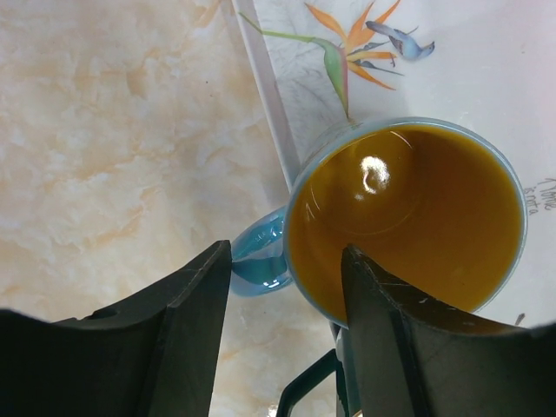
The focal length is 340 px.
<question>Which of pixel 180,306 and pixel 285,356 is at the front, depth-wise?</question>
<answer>pixel 180,306</answer>
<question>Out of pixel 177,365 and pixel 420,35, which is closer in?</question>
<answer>pixel 177,365</answer>
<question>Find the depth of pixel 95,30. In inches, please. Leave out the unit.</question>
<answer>8.7</answer>
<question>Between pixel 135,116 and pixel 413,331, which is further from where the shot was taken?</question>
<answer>pixel 135,116</answer>
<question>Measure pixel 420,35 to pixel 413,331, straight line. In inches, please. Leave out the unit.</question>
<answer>8.1</answer>
